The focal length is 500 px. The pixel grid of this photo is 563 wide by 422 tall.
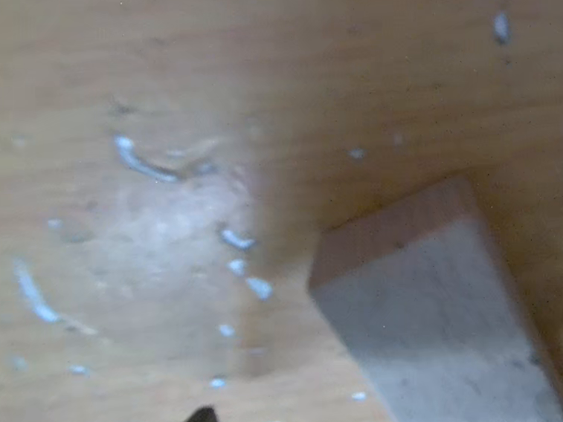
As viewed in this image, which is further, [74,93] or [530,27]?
[74,93]

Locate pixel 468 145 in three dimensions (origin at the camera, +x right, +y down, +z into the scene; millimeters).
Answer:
(31, -10, 78)

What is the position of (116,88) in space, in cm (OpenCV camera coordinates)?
(-2.5, -1.9, 8.6)

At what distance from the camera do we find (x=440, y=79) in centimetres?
7.4

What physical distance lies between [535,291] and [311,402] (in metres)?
0.053

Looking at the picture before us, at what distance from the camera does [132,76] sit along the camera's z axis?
85 millimetres

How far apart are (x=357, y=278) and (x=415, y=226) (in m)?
0.012

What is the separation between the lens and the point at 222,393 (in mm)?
116

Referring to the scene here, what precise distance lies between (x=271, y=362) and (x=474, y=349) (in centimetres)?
4.4

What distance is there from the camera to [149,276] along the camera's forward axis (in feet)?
0.341

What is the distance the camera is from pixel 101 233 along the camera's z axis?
101 millimetres

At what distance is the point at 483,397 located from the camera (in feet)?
0.284

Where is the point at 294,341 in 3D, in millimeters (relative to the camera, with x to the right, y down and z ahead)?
(4, 24, 106)

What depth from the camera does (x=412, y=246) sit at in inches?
2.95

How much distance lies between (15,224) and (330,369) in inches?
2.51

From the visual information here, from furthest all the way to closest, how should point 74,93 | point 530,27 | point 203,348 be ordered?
point 203,348 → point 74,93 → point 530,27

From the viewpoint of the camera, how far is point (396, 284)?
79 millimetres

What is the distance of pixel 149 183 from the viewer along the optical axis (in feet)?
0.308

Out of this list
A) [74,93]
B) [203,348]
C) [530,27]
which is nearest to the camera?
[530,27]

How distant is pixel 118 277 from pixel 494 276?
69mm

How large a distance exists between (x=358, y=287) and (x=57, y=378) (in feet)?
0.240

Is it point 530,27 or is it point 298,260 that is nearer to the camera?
point 530,27

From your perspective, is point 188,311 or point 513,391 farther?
point 188,311
